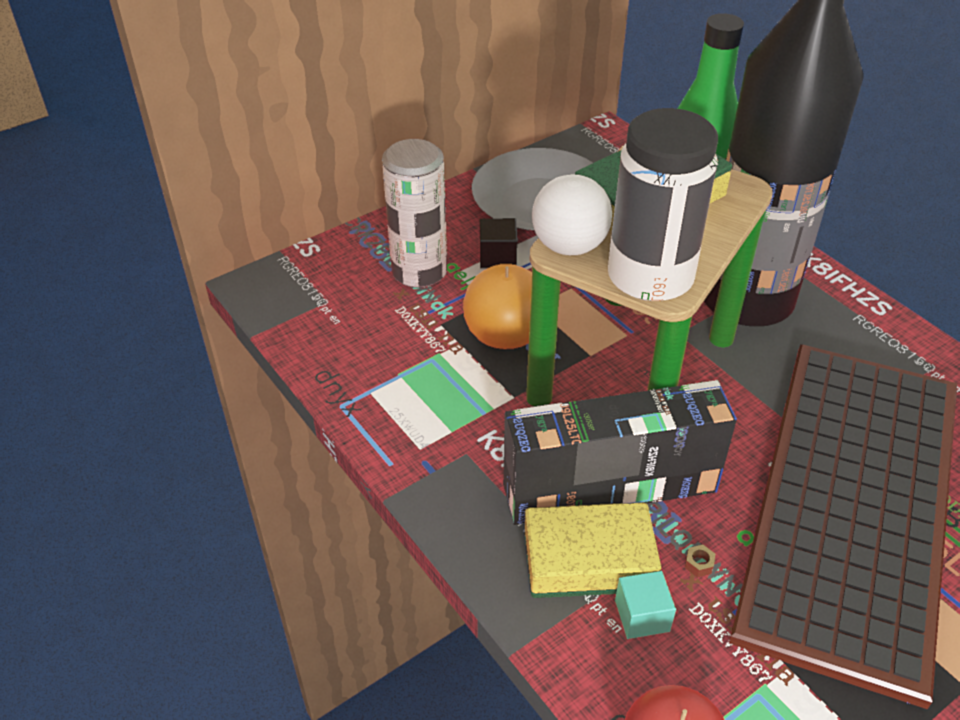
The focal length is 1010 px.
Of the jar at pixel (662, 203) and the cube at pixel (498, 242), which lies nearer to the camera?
the jar
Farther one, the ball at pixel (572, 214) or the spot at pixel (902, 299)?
the spot at pixel (902, 299)
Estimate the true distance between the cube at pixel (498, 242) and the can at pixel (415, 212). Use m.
0.098 m
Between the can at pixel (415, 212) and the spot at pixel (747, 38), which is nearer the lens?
the can at pixel (415, 212)
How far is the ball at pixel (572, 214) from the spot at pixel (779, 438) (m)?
0.263 m
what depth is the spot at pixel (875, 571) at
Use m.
0.716 m
